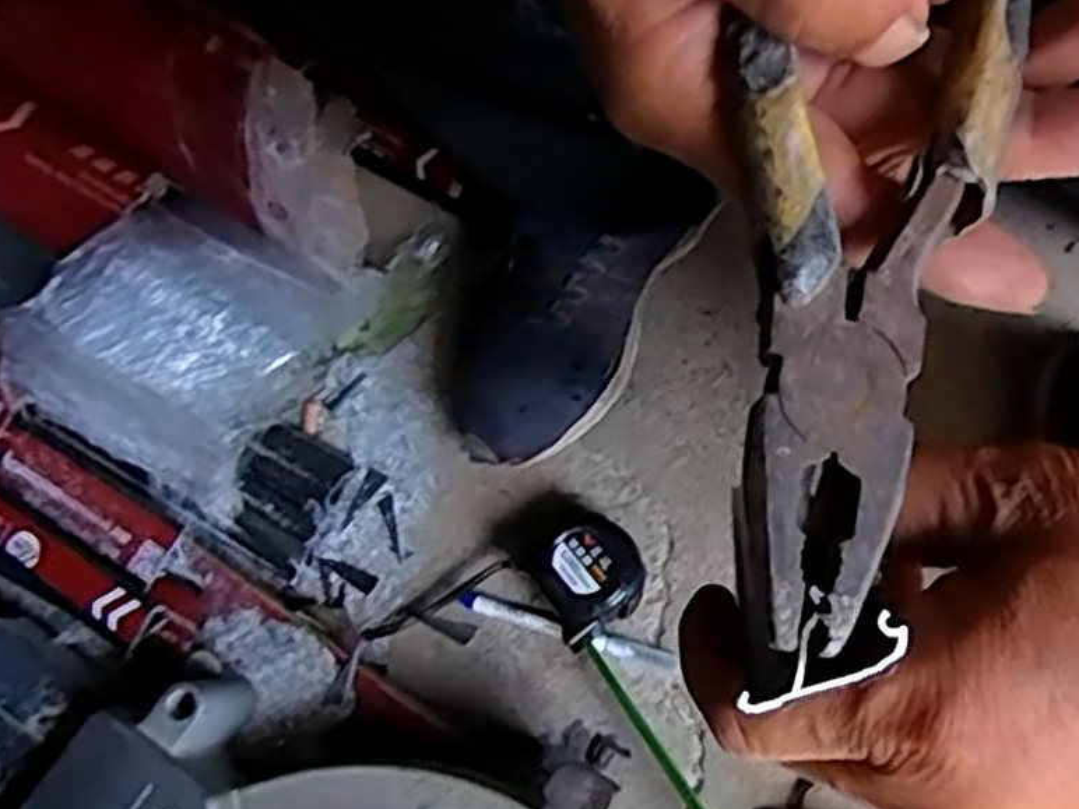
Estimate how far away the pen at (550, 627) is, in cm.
64.5
